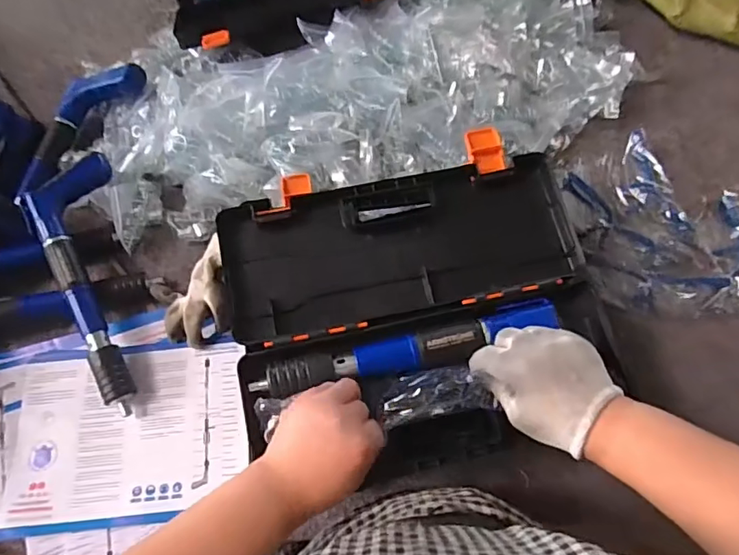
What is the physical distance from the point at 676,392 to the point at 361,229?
402 mm

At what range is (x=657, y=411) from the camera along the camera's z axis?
389mm

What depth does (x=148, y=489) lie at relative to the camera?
0.553 meters

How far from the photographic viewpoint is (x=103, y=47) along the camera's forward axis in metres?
0.825

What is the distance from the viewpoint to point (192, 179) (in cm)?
66.0

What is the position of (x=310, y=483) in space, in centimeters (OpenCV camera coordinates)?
(-4.3, 14.8, 37.4)

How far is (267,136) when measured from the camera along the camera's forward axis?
2.154 ft

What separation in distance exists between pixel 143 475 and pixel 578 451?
0.443m

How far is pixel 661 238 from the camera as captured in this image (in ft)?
2.047

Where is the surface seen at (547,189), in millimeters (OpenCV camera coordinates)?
(185, -92, 548)

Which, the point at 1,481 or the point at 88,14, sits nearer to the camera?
the point at 1,481

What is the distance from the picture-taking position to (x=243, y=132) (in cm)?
66.1

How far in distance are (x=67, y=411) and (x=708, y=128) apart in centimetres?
88.9

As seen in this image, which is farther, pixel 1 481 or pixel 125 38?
pixel 125 38

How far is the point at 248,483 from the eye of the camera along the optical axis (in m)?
0.367

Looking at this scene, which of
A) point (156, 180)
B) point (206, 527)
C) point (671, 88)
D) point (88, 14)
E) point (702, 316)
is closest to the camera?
point (206, 527)

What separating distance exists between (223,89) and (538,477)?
0.594 meters

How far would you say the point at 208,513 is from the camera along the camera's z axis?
0.346 meters

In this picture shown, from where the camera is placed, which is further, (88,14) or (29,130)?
(88,14)

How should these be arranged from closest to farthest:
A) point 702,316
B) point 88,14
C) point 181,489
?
1. point 181,489
2. point 702,316
3. point 88,14

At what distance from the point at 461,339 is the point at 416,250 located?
0.337 feet

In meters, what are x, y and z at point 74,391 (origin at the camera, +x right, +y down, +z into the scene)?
(-0.347, 0.134, 0.604)

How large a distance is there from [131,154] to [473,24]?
503mm
